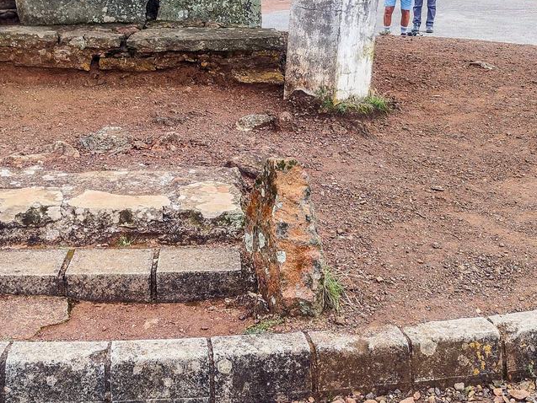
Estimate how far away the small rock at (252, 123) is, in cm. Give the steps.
Edges: (235, 128), (272, 116)
Actual span ≈ 28.1 cm
Span in pixels = √((272 − 235)² + (128 − 116)²) = 39 px
Focal length ≈ 740 px
Depth = focal length × actual span ÷ span in pixels = 740 × 28.1 ÷ 39 = 533.2 cm
